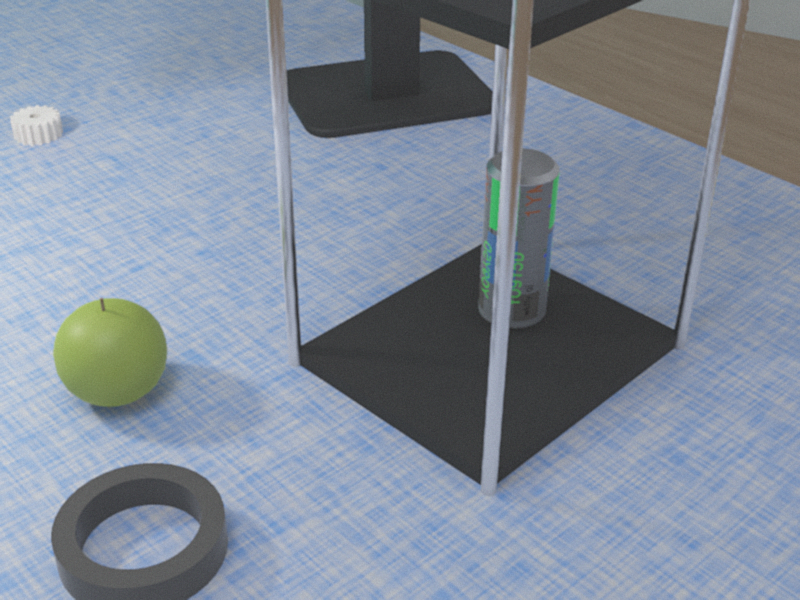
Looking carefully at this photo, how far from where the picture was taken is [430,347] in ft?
2.789

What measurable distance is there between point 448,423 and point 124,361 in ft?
0.746

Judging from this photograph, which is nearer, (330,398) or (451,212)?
(330,398)

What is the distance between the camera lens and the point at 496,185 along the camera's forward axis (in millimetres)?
802

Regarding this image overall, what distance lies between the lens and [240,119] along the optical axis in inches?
47.28

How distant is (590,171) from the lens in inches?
43.68

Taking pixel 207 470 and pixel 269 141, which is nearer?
pixel 207 470

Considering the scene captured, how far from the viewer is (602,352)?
0.846 meters

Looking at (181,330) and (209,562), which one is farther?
(181,330)

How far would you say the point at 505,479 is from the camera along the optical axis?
75.2 centimetres

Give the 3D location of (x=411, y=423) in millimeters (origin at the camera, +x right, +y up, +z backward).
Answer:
(8, -86, -778)

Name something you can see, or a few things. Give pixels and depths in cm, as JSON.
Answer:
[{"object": "gear", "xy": [36, 125], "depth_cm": 113.7}, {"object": "can", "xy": [528, 237], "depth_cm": 81.7}]

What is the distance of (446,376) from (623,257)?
245mm

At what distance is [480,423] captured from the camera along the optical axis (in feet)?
2.555

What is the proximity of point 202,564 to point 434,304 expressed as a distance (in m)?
0.314

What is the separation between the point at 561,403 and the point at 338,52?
69.7cm

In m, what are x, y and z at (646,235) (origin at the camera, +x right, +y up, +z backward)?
(0.222, 0.058, -1.010)

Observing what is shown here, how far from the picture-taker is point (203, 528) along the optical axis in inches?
26.81
